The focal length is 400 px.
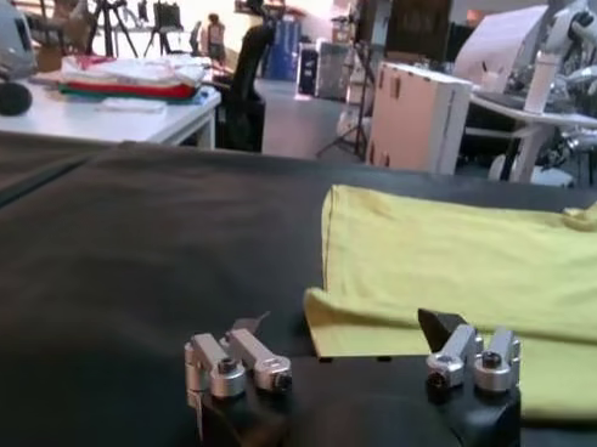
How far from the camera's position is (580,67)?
2537mm

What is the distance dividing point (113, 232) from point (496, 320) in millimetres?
345

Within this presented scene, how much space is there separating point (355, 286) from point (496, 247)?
185 millimetres

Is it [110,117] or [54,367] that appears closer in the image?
[54,367]

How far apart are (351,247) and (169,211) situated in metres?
0.196

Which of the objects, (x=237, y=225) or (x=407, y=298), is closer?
(x=407, y=298)

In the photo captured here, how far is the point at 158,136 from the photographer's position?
0.733 metres

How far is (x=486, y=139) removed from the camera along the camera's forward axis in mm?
3669

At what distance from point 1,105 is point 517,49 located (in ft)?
7.577

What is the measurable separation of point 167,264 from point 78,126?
19.06 inches

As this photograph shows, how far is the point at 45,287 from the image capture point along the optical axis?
0.307m

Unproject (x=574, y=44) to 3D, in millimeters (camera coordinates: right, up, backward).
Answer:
(1816, 1180, -2463)

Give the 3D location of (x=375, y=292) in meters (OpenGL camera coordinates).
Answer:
(0.064, -0.057, -0.328)

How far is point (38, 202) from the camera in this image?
0.429 metres

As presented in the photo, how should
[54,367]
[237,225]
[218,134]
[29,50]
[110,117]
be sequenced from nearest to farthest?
1. [54,367]
2. [237,225]
3. [110,117]
4. [218,134]
5. [29,50]

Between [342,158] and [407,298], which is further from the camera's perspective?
[342,158]

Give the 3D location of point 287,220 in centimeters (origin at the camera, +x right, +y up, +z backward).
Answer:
(-1.1, 0.3, -43.8)

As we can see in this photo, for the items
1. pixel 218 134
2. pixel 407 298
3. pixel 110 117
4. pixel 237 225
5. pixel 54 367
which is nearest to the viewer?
pixel 54 367

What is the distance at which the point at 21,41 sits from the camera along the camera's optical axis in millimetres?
2355

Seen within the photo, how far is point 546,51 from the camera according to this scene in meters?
2.541

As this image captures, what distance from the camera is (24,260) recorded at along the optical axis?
335mm

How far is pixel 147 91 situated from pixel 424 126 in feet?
2.659

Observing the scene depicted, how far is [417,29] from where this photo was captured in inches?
80.07
